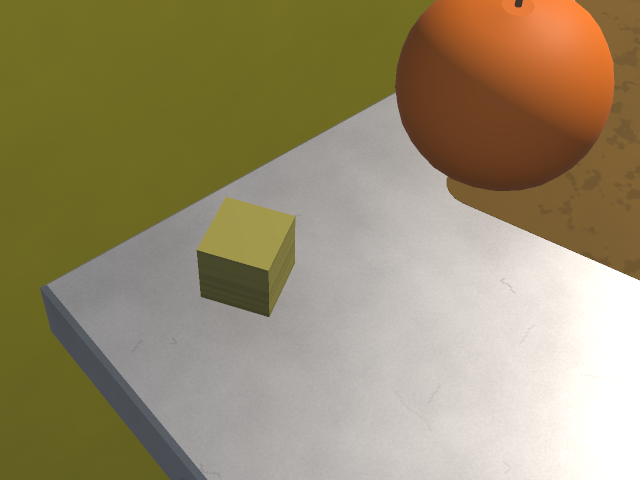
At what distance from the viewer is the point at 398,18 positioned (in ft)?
2.44

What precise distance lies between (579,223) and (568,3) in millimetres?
80

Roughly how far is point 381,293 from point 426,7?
0.39 metres

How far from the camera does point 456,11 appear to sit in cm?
40.6

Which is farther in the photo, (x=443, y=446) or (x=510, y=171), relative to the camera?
(x=510, y=171)

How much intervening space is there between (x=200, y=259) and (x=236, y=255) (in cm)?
1.3

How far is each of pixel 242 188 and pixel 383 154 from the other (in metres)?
0.06

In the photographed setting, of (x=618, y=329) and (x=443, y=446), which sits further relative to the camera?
(x=618, y=329)

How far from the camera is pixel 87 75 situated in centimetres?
60.0

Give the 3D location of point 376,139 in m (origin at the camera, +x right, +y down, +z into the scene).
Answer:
(0.022, -0.039, 0.461)

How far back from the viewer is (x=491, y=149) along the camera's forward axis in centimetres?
40.1

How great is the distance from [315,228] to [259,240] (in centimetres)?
4.2

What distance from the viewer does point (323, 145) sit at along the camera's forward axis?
45.8 cm

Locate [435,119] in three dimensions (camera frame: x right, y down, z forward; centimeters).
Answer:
(4.0, -4.1, 40.6)

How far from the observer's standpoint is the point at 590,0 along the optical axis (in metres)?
0.52

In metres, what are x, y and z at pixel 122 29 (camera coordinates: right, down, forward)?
(-0.099, -0.106, 0.596)

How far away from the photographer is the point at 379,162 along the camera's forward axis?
0.45 metres

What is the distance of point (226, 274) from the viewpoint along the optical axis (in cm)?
39.4

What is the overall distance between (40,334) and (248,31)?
22.0 centimetres

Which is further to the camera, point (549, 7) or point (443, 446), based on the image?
point (549, 7)

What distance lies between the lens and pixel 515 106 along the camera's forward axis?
1.288 feet
